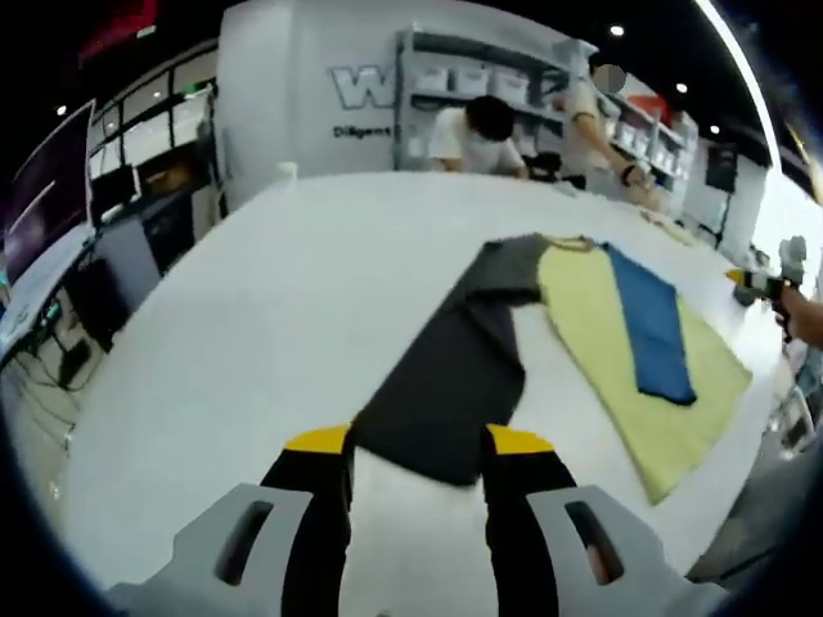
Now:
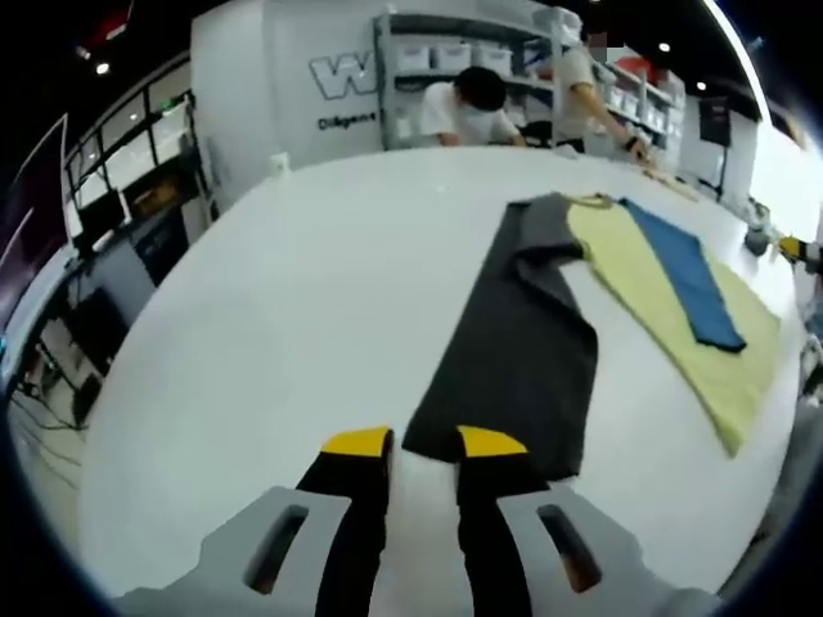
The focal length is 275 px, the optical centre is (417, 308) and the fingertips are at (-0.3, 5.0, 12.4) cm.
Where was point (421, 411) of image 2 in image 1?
[359, 423]
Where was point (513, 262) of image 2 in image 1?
[468, 301]
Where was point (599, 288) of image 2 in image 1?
[548, 332]
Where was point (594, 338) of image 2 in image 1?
[522, 380]
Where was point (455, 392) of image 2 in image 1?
[391, 410]
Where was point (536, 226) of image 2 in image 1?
[502, 268]
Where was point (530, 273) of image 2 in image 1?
[480, 312]
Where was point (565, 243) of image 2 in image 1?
[523, 287]
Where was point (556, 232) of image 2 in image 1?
[519, 274]
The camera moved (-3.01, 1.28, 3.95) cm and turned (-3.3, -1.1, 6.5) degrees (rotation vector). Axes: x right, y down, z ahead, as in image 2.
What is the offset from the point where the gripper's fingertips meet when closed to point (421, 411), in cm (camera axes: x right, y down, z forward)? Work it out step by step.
In image 1: (359, 423)
Lens distortion: too large to triangulate
Depth by eye ~ 13.7 cm
Right of the camera ~ 0.2 cm
Down from the camera ~ 5.4 cm
Offset = (right, down, depth) - fingertips = (0.2, 5.4, 13.7) - (-0.3, 5.0, 12.4) = (0.5, 0.4, 1.3) cm
Would closing now pinch that exact spot? maybe
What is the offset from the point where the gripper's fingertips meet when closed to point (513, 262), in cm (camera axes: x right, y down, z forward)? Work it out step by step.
In image 1: (468, 301)
Lens distortion: too large to triangulate
Depth by eye ~ 24.0 cm
Right of the camera ~ 8.8 cm
Down from the camera ~ -4.3 cm
Offset = (right, down, depth) - fingertips = (8.8, -4.3, 24.0) - (-0.3, 5.0, 12.4) = (9.1, -9.3, 11.6) cm
Would closing now pinch that exact spot? no
